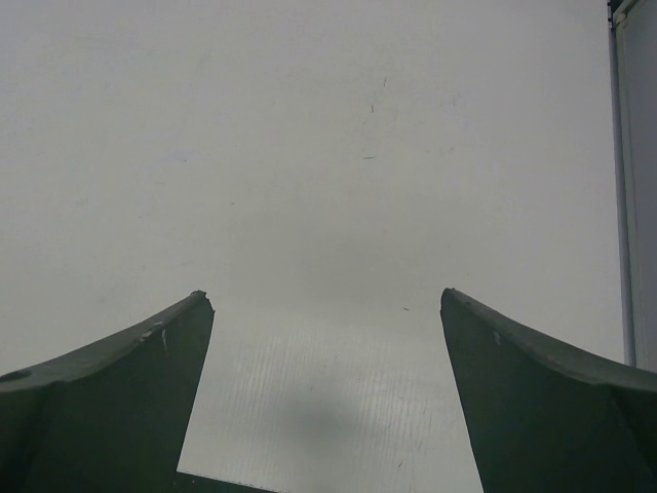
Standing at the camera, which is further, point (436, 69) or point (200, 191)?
point (436, 69)

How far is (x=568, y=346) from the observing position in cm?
9.0

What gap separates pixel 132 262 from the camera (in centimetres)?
40.4

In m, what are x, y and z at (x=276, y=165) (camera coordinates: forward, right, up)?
(0.445, -0.059, 0.095)

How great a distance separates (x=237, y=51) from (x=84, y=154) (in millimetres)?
217

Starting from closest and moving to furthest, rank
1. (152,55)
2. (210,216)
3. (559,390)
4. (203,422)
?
(559,390) → (203,422) → (210,216) → (152,55)

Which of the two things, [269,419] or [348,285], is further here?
[348,285]

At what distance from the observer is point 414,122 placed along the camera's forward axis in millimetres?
470

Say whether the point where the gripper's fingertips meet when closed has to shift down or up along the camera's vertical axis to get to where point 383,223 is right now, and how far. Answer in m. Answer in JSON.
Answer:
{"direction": "up", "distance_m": 0.048}

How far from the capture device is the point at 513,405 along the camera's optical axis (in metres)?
0.092

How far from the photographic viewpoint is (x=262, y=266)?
408mm

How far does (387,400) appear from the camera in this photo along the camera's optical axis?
0.373 metres

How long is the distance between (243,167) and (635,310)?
467 mm

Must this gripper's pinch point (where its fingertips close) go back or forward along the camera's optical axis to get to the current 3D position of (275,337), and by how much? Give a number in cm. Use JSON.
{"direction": "forward", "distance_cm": 23.8}

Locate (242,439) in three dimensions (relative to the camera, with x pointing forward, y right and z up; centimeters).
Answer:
(35.9, -7.8, -16.9)

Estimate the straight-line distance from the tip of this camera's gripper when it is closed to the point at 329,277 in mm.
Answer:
258

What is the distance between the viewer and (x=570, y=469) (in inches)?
2.83

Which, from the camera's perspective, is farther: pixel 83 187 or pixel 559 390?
pixel 83 187

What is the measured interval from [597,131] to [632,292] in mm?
194

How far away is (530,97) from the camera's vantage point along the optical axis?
0.490 m

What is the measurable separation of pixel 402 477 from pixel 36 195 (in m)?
0.464

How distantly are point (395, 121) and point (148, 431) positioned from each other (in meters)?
0.439

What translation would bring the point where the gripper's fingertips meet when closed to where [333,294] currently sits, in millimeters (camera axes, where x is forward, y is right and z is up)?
(253, 5, -25)

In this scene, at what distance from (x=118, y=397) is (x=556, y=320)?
424mm

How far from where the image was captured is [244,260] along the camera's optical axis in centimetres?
40.9

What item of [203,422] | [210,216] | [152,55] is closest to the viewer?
[203,422]

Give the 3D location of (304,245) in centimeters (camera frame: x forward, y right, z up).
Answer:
(41.7, -2.6, 0.6)
